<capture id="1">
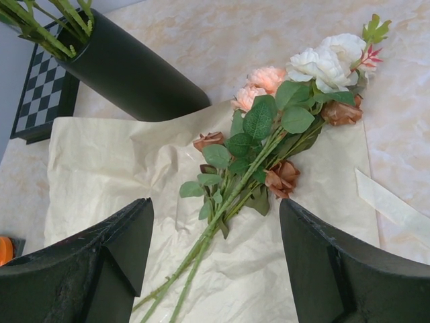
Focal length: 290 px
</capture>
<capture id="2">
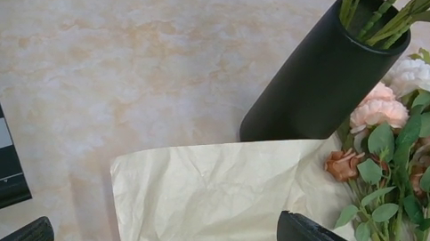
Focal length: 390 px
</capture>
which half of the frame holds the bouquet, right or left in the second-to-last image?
right

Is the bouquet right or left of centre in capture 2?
right

